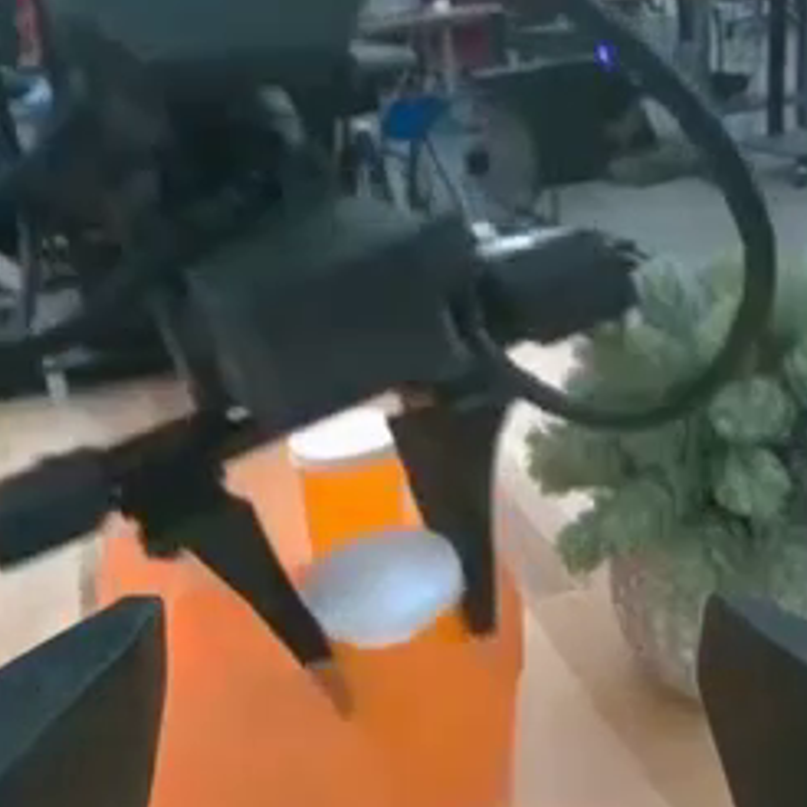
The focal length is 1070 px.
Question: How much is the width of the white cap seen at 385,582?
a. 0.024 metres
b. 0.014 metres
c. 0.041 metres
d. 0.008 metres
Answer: c.

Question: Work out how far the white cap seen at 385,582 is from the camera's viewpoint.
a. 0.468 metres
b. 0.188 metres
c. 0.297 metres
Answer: c.

